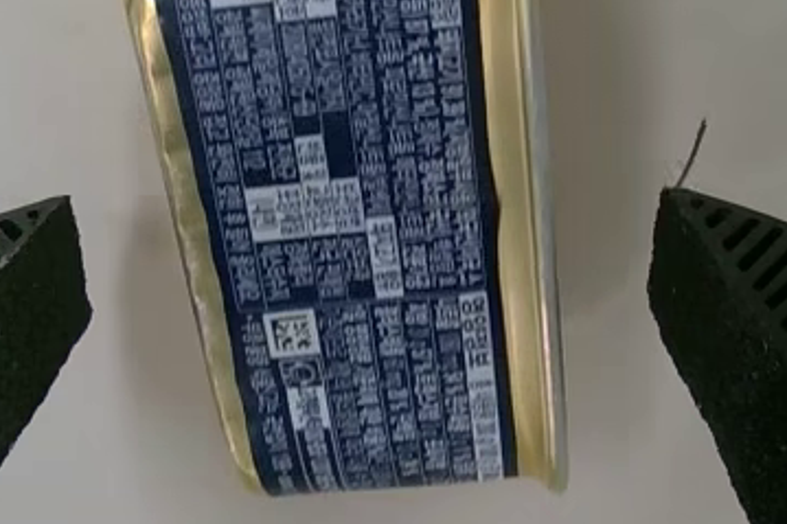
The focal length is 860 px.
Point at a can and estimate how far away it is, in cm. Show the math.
Pixel: (334, 20)
Endpoints: (168, 186), (546, 154)
Size in pixels = √((546 - 168)² + (186 - 154)²) = 379 px
Actual size ≈ 5.0 cm
Depth = focal length · actual size / size in pixels = 860 · 5.0 / 379 = 11.3 cm
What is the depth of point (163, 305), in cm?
17.5
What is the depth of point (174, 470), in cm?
18.9
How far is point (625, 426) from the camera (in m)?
0.19
